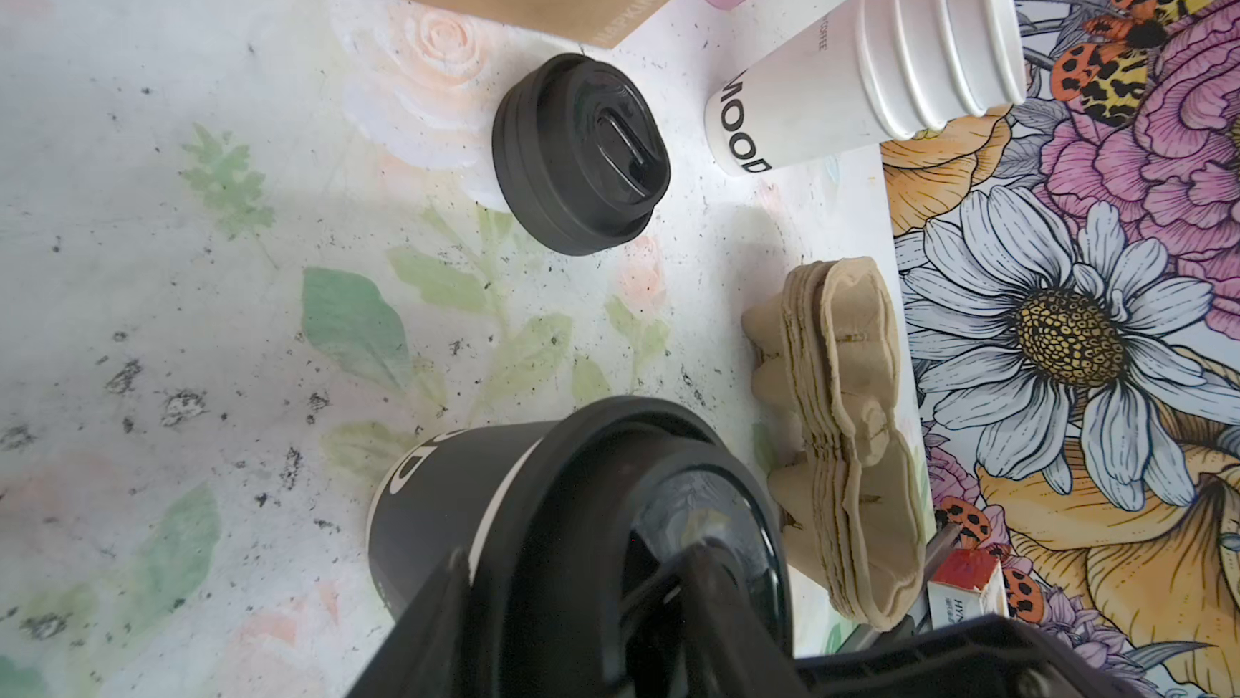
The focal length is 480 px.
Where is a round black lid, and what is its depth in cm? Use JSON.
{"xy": [582, 166], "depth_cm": 20.8}
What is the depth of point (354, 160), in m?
0.19
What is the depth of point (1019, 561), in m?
0.57
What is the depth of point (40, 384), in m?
0.13
